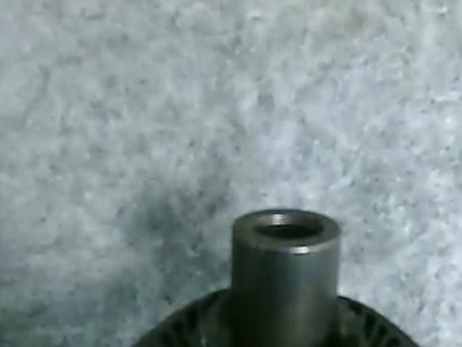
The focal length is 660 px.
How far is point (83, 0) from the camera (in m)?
0.155
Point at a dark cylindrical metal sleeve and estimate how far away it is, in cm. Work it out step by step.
Position in the image: (280, 305)
Endpoints: (227, 319), (336, 323)
Size in the image = sqrt((336 - 227)^2 + (323 - 319)^2) = 109 px
Real size ≈ 1.9 cm
Depth = focal length * real size / size in the image = 660 * 1.9 / 109 = 11.5 cm
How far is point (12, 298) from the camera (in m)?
0.139
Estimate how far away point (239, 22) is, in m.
0.157
